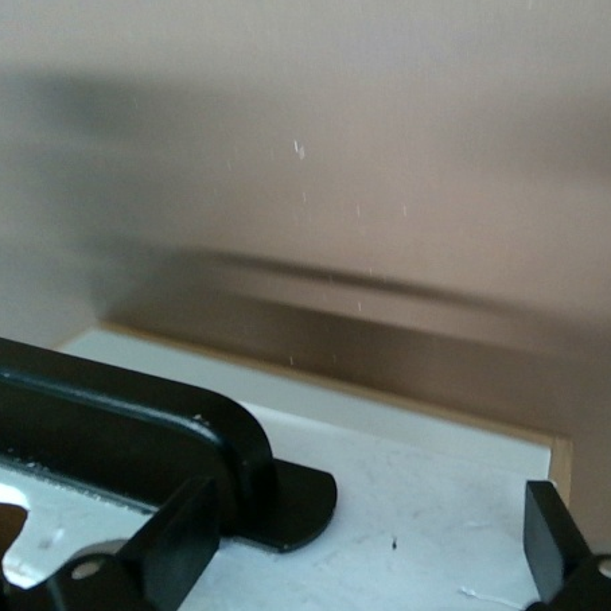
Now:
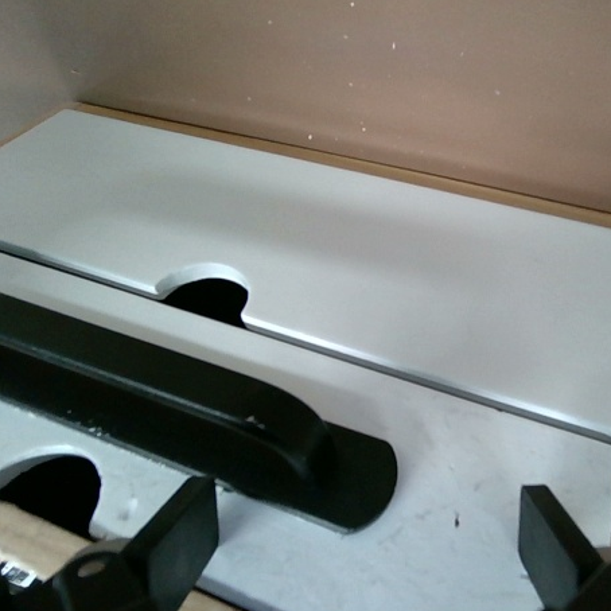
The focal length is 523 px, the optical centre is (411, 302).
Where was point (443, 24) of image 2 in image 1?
[394, 294]
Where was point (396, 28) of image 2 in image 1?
[361, 294]
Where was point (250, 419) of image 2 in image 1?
moved
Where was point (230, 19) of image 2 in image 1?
[239, 277]
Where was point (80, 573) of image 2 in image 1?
on the gripper
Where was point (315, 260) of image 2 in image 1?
hidden
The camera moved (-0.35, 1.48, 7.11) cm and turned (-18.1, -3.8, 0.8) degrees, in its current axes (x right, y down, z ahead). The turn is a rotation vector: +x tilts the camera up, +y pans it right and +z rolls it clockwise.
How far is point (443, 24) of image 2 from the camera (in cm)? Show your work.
Match in image 1: (394, 294)
Lens distortion: small
Corrected for the turn = (394, 294) rotated by (18.1, 3.8, -0.8) degrees = (428, 122)
Shift in y = 122 - 24 = 98 px
Pixels from centre = 122 - 302 = -180 px
Depth = (focal length × move down - pixels from centre × move ahead) / shift = (523 × 1.48 - (-180) × 7.11) / 98 = (774.04 - (-1279.8)) / 98 = 2053.84 / 98 = 21.0 cm
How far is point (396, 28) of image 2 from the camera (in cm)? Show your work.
Match in image 1: (361, 294)
Lens distortion: small
Corrected for the turn = (361, 294) rotated by (18.1, 3.8, -0.8) degrees = (393, 123)
Shift in y = 123 - 28 = 95 px
Pixels from centre = 123 - 302 = -179 px
Depth = (focal length × move down - pixels from centre × move ahead) / shift = (523 × 1.48 - (-179) × 7.11) / 95 = (774.04 - (-1272.69)) / 95 = 2046.73 / 95 = 21.5 cm
